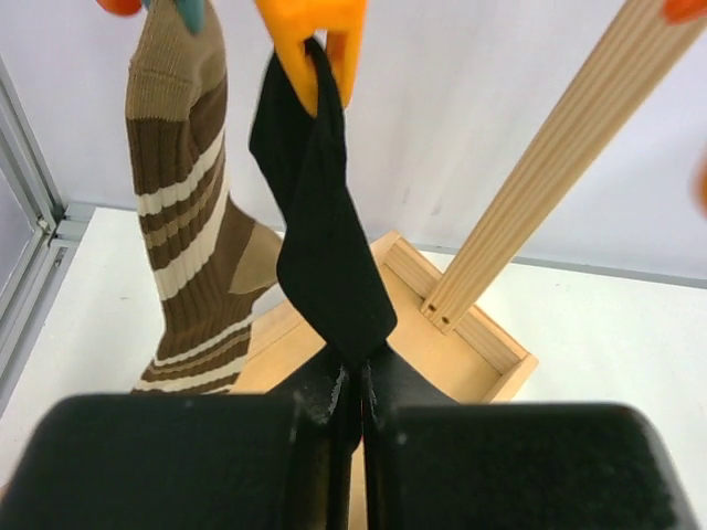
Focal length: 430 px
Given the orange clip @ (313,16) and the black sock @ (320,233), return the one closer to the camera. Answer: orange clip
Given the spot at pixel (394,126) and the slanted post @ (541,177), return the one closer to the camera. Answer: slanted post @ (541,177)
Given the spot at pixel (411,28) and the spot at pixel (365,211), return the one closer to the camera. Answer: spot at pixel (411,28)
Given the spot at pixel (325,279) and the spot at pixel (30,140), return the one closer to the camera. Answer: spot at pixel (325,279)
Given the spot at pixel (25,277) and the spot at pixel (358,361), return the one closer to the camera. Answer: spot at pixel (358,361)
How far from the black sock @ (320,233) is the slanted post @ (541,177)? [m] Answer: 0.303
